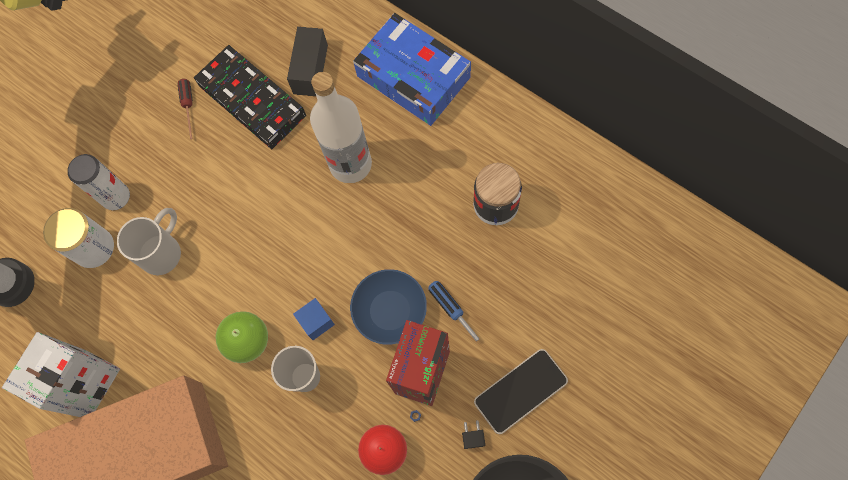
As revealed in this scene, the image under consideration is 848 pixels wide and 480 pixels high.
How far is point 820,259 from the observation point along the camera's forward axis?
1328mm

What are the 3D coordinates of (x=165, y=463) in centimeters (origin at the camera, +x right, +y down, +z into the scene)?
(-38.4, 33.2, 121.9)

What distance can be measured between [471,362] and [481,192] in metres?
0.277

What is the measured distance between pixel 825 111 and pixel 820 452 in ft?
3.234

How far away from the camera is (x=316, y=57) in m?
1.450

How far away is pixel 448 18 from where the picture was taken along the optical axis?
146.4 cm

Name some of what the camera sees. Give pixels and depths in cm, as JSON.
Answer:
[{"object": "phone", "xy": [520, 391], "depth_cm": 130.9}]

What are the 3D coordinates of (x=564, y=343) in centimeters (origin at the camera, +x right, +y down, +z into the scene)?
(22.9, 16.9, 133.7)

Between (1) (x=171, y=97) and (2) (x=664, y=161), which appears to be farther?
(1) (x=171, y=97)

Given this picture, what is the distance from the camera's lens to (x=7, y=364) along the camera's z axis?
4.499 ft

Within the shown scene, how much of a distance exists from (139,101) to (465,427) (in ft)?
2.733

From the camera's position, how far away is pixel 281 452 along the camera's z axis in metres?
1.307

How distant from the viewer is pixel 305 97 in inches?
58.75

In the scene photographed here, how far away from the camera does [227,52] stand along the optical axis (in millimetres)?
1485

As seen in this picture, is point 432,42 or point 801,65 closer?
point 432,42

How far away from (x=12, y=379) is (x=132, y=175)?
1.395 feet

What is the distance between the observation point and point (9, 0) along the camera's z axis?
48.25 inches

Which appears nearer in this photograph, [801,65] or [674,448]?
[674,448]
